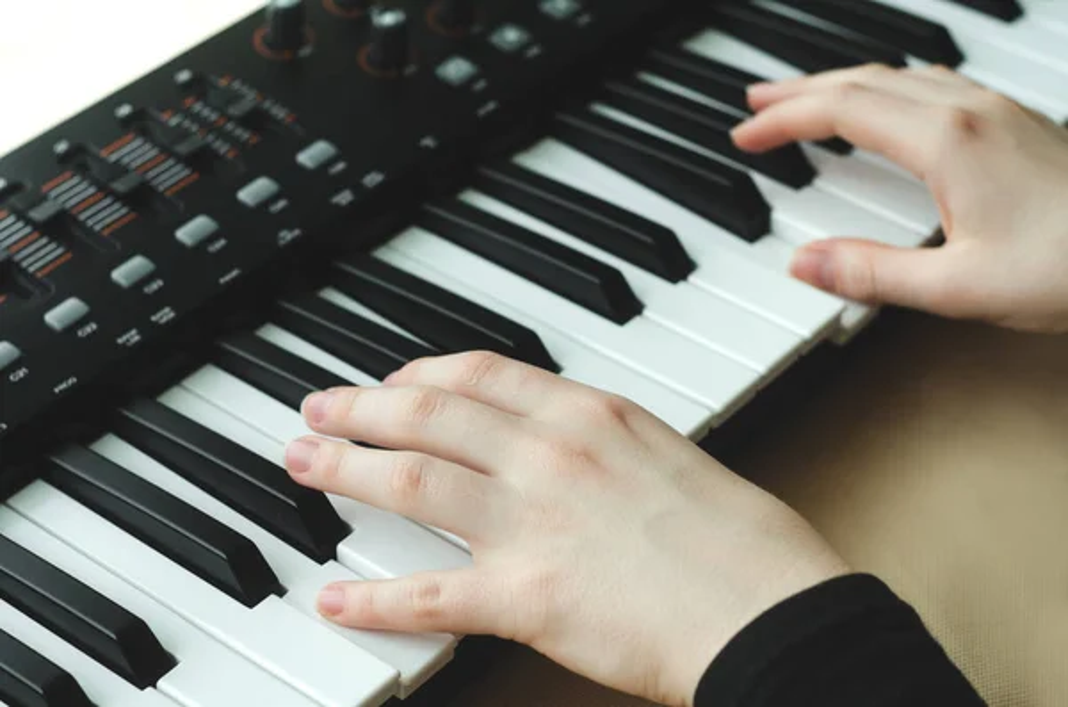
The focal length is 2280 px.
| the point at (x=1029, y=586) range from camera | 78.2 cm. |
| the black piano key at (x=235, y=478) → the point at (x=550, y=0) length | 27.3 cm. |
| depth reading for the black knob at (x=388, y=41) | 85.0 cm. |
| estimated depth of the black piano key at (x=235, y=478) | 73.1 cm. |
